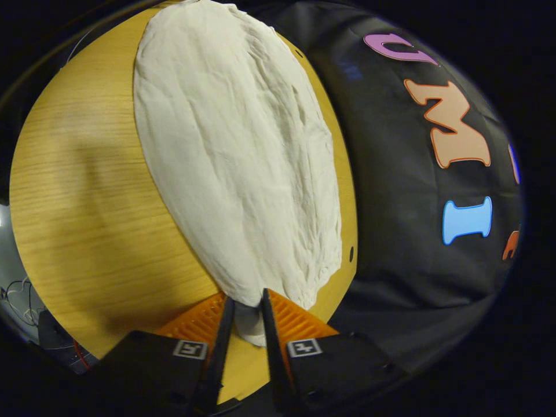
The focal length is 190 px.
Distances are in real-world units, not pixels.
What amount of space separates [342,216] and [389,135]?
39.0 centimetres

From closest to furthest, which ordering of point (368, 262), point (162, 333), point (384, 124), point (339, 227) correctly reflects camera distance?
point (162, 333), point (339, 227), point (384, 124), point (368, 262)

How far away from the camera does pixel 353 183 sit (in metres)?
0.632

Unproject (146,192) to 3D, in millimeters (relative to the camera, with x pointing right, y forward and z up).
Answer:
(-73, 85, 11)

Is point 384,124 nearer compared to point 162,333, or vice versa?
point 162,333

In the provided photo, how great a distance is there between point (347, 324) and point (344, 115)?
989 mm

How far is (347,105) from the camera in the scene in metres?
0.577

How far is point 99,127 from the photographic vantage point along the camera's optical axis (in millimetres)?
56

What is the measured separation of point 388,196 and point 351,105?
0.400 m

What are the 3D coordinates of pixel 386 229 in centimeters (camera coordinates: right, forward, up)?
(40.2, 59.7, -8.0)

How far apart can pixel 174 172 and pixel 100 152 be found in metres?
0.049

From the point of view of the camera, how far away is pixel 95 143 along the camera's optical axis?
5.6 cm

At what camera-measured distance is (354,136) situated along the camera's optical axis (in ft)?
1.959

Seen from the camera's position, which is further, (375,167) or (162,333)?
(375,167)

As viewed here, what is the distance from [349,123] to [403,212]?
40.3cm

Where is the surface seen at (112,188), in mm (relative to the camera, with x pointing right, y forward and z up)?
(-85, 67, 13)

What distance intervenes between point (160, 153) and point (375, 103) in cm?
72.2

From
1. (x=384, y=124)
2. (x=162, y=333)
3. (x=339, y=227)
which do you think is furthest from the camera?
(x=384, y=124)

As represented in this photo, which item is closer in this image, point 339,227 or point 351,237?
point 339,227

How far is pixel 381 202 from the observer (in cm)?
59.1

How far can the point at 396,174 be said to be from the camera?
0.534 meters

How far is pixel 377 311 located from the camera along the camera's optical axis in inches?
25.83

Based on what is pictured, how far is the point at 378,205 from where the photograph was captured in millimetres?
600
